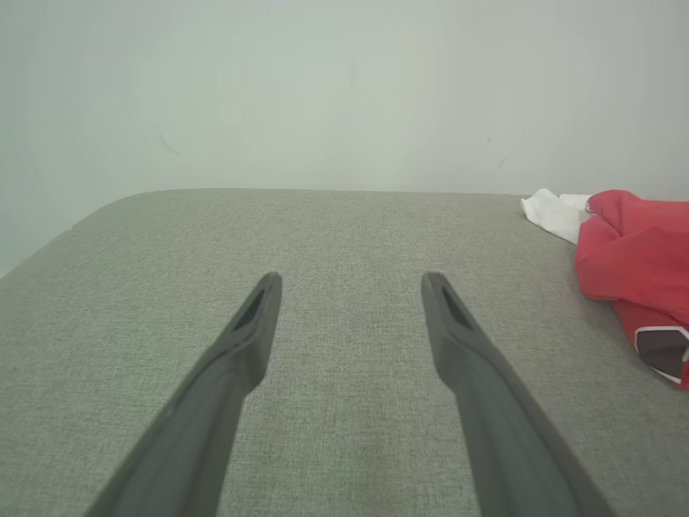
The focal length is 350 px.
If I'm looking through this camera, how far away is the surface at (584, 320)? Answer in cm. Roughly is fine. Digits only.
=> 24
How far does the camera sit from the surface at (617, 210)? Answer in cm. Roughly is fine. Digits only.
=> 31
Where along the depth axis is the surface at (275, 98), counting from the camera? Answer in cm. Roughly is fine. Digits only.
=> 57
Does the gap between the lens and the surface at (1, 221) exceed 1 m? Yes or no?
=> No.
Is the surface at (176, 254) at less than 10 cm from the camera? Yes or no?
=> No.
